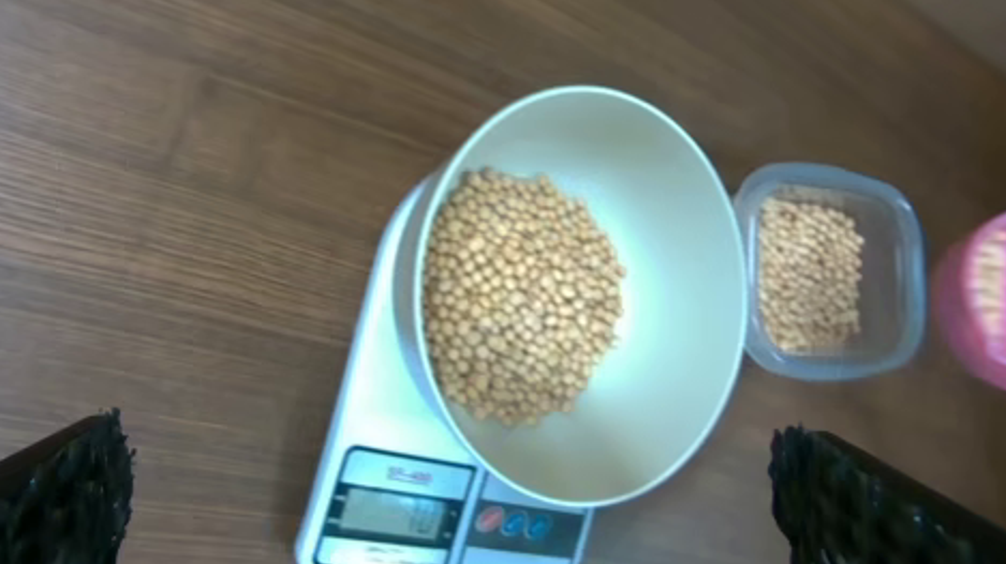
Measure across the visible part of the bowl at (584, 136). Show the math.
Physical size ~ 16.4 cm
Edge pixels: (451, 426), (711, 167)
Apparent size = sqrt((711 - 451)**2 + (426 - 167)**2) = 367 px
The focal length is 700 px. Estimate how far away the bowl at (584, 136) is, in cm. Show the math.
Distance = focal length * physical size / apparent size = 700 * 16.4 / 367 = 31.3 cm
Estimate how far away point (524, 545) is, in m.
0.350
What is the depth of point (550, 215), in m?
0.333
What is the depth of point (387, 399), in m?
0.317
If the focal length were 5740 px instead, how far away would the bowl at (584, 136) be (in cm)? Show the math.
Distance = focal length * physical size / apparent size = 5740 * 16.4 / 367 = 256.5 cm
